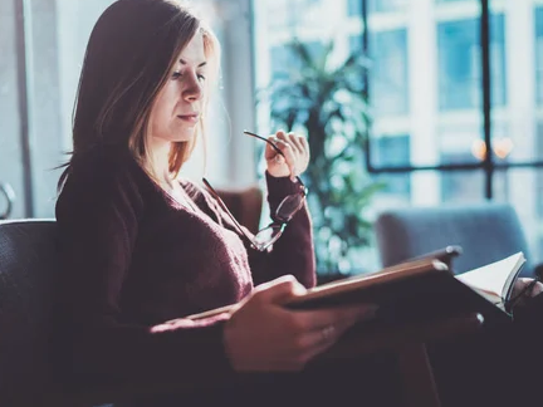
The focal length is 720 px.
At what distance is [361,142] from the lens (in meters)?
3.70

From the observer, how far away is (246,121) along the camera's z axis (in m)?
4.19

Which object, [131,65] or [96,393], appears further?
[131,65]

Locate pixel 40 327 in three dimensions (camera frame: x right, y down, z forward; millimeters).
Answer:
(-339, 182, 1050)

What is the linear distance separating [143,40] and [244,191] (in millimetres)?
1543

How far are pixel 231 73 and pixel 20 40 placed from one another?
1.99 m

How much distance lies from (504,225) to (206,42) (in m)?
1.55

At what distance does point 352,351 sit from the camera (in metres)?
0.86

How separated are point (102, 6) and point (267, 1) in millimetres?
2146

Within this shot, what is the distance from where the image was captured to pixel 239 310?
2.81 ft

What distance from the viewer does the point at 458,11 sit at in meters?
4.44

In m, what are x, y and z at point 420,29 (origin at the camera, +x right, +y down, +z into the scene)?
(0.95, -1.11, 4.56)

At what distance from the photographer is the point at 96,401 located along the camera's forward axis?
0.91 m

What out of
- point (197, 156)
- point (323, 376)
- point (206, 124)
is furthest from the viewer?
point (197, 156)

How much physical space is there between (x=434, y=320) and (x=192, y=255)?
17.1 inches

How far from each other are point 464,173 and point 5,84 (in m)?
2.47

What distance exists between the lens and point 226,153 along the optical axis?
414 centimetres

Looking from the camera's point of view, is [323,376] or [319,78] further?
[319,78]

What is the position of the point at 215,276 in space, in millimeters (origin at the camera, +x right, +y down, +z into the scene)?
(-93, 122, 1188)

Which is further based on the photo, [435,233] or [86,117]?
[435,233]

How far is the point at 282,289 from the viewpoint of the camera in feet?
2.72

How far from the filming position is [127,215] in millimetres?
1082

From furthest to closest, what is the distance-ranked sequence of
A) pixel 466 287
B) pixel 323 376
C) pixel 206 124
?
pixel 206 124
pixel 323 376
pixel 466 287
